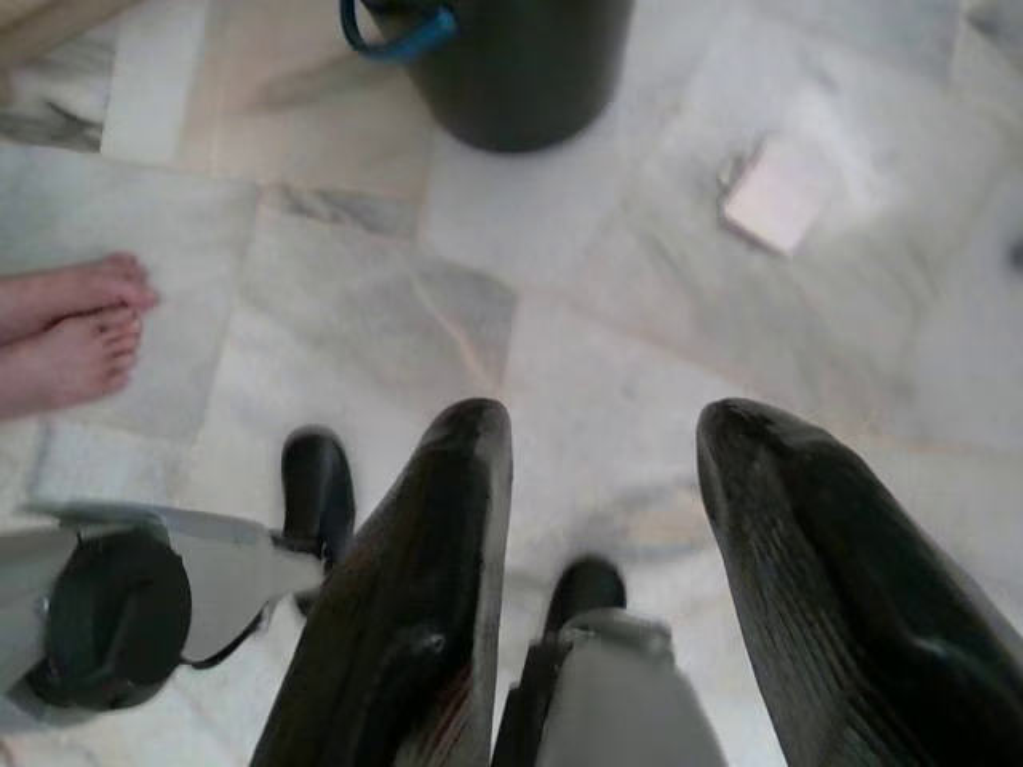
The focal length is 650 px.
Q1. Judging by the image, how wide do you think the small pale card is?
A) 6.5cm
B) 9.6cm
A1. B

